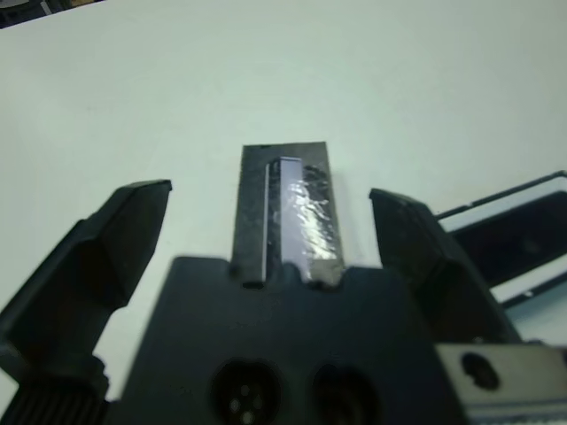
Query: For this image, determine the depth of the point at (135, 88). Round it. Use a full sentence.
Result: The point at (135, 88) is at a depth of 0.26 m.
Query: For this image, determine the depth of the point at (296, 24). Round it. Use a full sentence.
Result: The point at (296, 24) is at a depth of 0.30 m.
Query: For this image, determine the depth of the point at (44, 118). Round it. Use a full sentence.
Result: The point at (44, 118) is at a depth of 0.25 m.
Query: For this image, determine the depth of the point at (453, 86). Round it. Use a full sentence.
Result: The point at (453, 86) is at a depth of 0.22 m.
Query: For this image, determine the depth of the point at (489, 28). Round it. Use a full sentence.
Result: The point at (489, 28) is at a depth of 0.27 m.
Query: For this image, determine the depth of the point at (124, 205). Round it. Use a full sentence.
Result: The point at (124, 205) is at a depth of 0.08 m.
